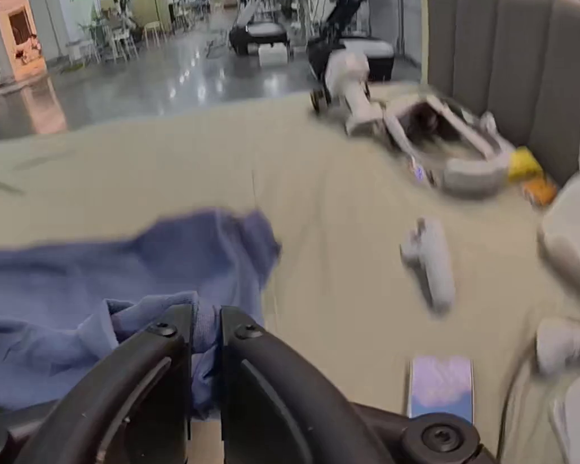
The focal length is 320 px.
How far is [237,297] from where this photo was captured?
14.58 inches

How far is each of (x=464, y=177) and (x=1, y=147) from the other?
1315mm

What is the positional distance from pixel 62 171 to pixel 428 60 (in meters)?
1.107

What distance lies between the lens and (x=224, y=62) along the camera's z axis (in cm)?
336.0

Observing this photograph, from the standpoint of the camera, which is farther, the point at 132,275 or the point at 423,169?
the point at 423,169

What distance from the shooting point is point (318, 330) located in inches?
13.87

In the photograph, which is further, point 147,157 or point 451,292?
point 147,157

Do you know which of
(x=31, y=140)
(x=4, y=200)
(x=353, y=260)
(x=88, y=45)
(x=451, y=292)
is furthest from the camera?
(x=88, y=45)

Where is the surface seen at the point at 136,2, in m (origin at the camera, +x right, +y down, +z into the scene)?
(-3.032, -4.770, 4.909)

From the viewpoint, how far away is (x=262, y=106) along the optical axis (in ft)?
2.826

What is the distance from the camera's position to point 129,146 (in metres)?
0.696

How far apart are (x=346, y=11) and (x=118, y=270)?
256.4 cm

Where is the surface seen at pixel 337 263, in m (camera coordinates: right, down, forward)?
(0.063, 0.042, 0.423)

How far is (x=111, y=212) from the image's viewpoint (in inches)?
19.63

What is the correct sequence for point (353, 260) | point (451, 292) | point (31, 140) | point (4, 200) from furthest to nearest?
point (31, 140) → point (4, 200) → point (353, 260) → point (451, 292)

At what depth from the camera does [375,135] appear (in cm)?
69.6

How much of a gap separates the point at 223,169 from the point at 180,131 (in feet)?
0.811

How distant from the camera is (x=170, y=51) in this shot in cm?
436.4

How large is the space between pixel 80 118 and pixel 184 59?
203.4 cm

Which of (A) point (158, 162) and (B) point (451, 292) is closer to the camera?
(B) point (451, 292)

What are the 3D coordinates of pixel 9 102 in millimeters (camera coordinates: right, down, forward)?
(-4241, -1847, 3264)

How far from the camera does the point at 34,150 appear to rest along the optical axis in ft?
2.376

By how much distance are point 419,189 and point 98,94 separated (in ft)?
11.857
